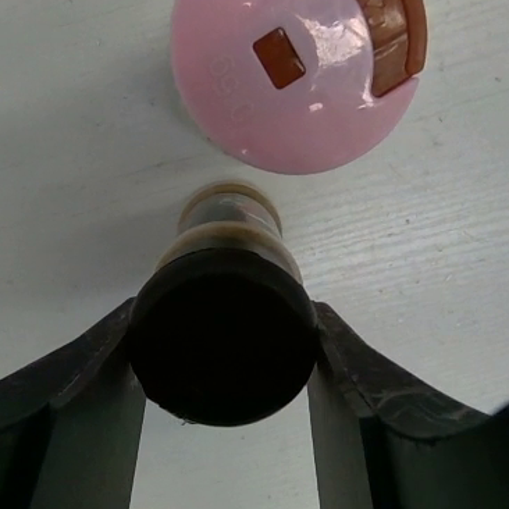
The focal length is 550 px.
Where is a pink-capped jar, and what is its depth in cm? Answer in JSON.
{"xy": [301, 13], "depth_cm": 9.5}
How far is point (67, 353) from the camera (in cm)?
10.3
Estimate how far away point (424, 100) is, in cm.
20.5
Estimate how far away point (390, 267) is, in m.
0.223
